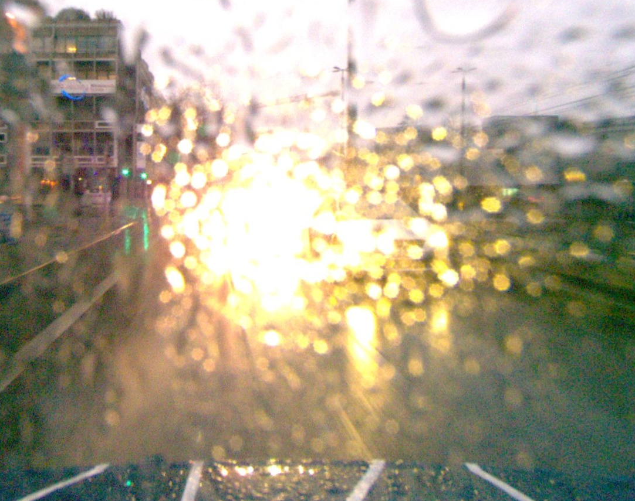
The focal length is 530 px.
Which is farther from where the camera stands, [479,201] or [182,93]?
[182,93]

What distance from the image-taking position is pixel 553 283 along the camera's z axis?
346 inches

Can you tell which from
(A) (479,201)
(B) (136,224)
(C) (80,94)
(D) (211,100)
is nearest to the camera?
(A) (479,201)

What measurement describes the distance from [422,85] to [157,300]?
18.0 meters

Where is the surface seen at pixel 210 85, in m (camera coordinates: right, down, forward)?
(-14.72, -22.44, 70.04)

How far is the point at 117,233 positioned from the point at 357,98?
11.2m

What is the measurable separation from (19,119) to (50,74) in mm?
53051

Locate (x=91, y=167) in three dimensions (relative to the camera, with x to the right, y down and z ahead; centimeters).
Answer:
(-2594, -933, 5679)

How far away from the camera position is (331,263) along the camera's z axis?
10.2 m

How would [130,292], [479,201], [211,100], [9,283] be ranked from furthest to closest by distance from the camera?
[211,100] > [479,201] > [9,283] > [130,292]

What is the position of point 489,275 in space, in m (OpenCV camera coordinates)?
(2.77, 0.37, 10.01)

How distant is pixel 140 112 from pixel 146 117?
504 centimetres

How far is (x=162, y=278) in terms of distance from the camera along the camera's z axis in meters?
9.63

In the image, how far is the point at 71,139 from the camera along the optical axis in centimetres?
5608

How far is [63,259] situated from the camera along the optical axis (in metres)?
12.2

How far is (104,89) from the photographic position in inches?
2150

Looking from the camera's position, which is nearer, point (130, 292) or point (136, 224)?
point (130, 292)

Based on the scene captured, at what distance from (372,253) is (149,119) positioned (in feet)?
211

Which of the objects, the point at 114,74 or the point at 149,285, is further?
the point at 114,74

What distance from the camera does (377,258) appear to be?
9982 mm

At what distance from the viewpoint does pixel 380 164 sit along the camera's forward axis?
9.83 metres

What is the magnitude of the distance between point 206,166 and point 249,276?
49.6 m

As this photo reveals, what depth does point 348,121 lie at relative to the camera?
22431 millimetres
